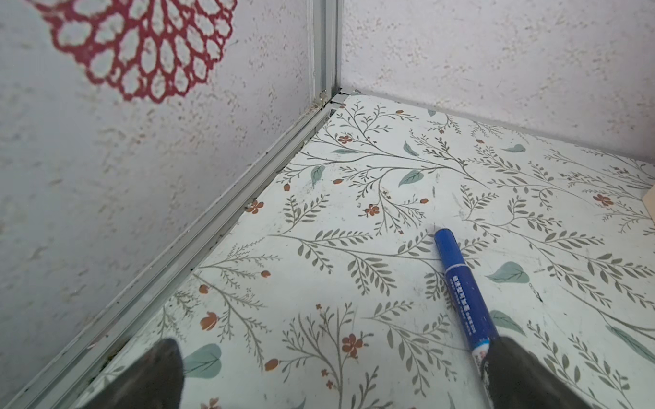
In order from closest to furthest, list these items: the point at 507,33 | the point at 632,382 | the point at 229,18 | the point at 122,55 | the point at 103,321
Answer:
1. the point at 632,382
2. the point at 122,55
3. the point at 103,321
4. the point at 229,18
5. the point at 507,33

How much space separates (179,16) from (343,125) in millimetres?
199

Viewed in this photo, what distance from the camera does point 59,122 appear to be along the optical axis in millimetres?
209

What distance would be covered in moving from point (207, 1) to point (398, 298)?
0.28m

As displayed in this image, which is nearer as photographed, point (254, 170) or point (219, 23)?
point (219, 23)

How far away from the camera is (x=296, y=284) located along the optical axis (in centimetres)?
24.4

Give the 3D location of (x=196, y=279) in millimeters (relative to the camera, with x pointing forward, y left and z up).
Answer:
(248, 97, -50)

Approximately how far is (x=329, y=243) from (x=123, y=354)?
15.0cm

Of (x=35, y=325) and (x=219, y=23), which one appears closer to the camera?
(x=35, y=325)

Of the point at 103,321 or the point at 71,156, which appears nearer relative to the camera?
the point at 71,156

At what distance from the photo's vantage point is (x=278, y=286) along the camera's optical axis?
244 millimetres

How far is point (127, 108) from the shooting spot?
0.24 meters

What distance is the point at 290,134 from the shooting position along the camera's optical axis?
436 millimetres

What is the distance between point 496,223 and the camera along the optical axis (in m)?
0.28

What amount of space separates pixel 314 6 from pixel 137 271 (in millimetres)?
356

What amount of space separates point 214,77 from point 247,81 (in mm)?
49

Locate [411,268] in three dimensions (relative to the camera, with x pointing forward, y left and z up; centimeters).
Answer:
(25.1, -6.5, -4.5)

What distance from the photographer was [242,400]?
196 mm

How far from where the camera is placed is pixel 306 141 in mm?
383

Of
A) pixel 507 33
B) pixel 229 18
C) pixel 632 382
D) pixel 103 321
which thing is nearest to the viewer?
pixel 632 382

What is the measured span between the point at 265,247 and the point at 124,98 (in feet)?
0.49

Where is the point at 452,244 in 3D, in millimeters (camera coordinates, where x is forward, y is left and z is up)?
(246, -96, -28)

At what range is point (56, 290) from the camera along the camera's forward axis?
244 millimetres
